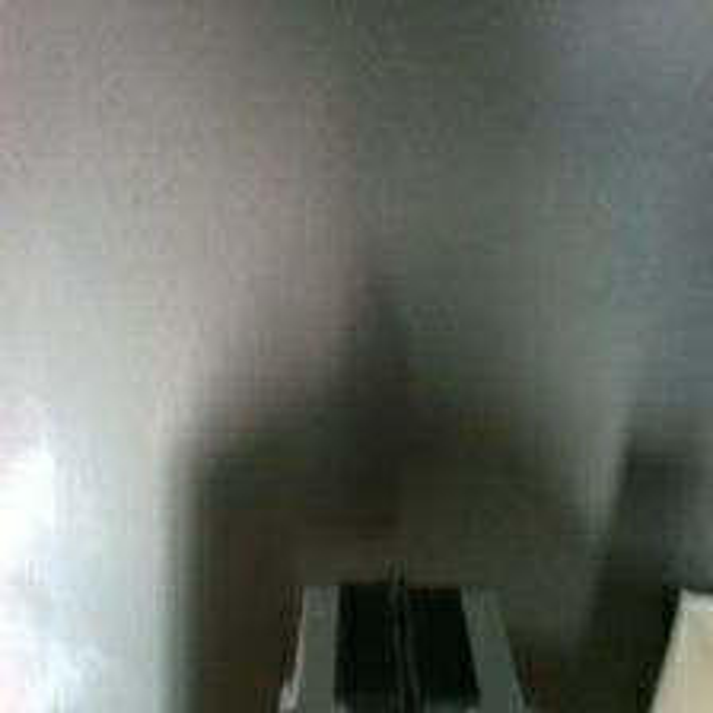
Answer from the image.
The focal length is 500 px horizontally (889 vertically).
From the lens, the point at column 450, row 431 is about 95 mm away.
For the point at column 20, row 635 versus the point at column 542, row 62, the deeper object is the point at column 20, row 635.
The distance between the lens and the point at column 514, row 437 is 95 mm.
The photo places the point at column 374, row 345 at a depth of 91 mm.
